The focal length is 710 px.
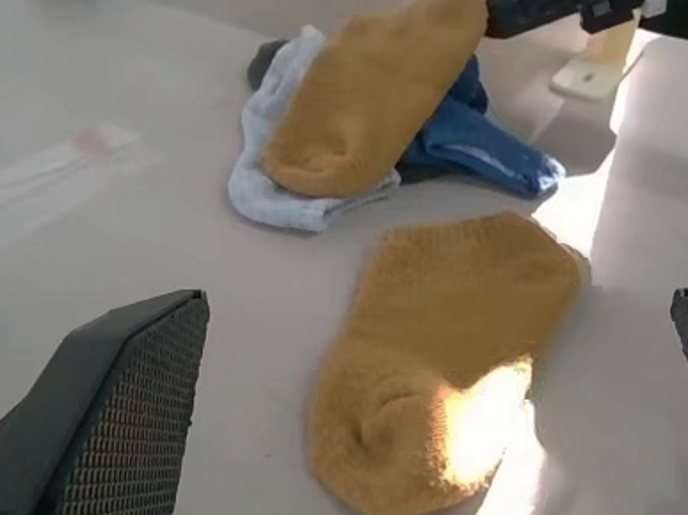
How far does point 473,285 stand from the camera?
0.320 metres

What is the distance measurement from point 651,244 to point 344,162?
17.3 cm

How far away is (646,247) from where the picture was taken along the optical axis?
0.373m

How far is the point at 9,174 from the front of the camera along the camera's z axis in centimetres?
38.2

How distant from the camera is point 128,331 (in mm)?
78

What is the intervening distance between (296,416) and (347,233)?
4.99 inches

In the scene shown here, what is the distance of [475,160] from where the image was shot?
409mm

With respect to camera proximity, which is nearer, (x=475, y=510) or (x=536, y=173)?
(x=475, y=510)

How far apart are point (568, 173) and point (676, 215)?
0.070 meters

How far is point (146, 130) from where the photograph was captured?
0.437 meters

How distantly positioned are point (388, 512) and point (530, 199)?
23.5 cm

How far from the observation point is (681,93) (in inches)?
22.36

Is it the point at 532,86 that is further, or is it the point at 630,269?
the point at 532,86

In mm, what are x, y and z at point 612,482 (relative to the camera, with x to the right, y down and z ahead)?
(95, 80, 243)

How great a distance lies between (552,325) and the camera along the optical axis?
1.006 ft

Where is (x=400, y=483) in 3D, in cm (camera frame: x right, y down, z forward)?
(1.9, 7.5, 23.0)

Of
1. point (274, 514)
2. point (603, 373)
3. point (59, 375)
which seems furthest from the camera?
point (603, 373)
